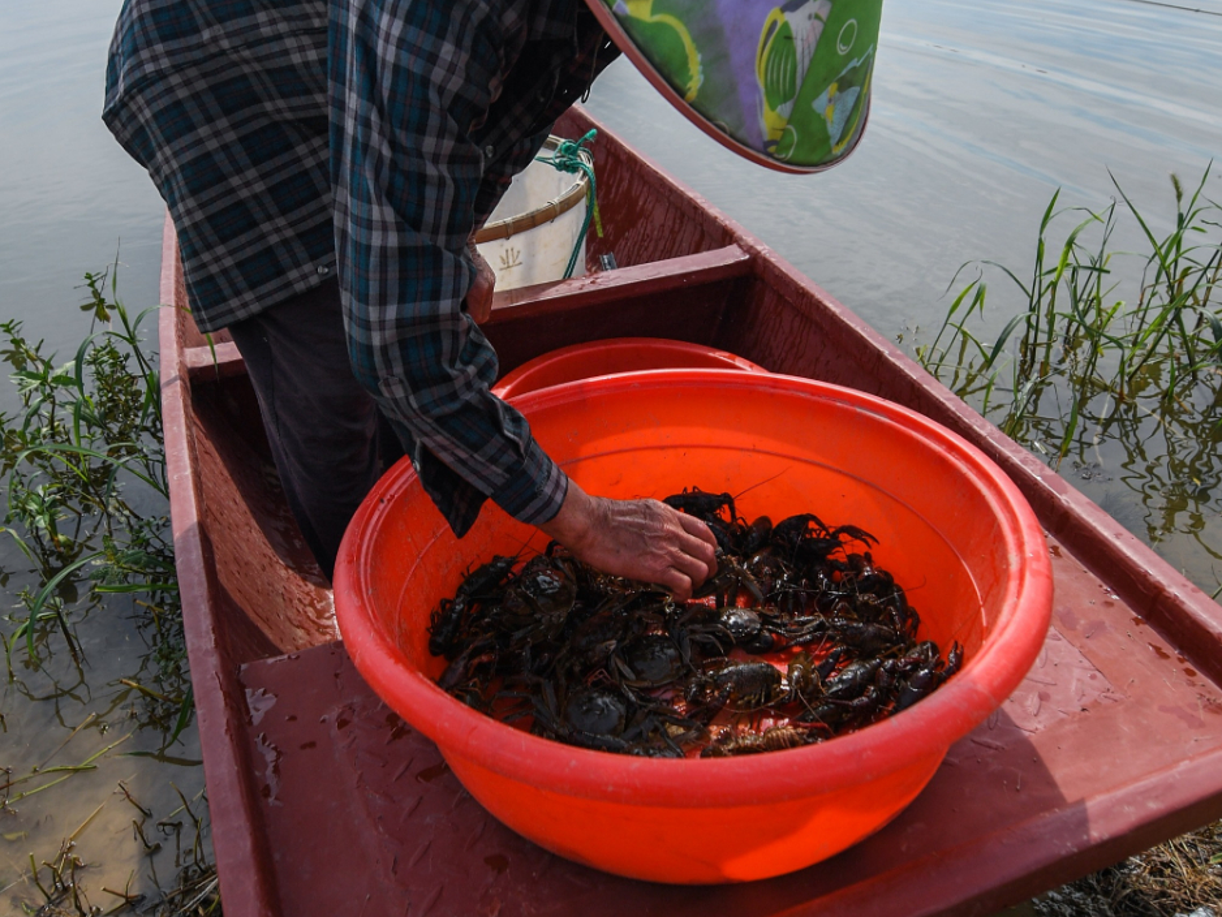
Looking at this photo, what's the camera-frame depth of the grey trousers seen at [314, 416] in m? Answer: 1.50 meters
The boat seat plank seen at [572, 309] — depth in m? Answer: 1.87 meters
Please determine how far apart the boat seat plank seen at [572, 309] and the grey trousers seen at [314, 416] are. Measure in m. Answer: 0.50 meters
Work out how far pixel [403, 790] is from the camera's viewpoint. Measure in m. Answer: 1.15 meters
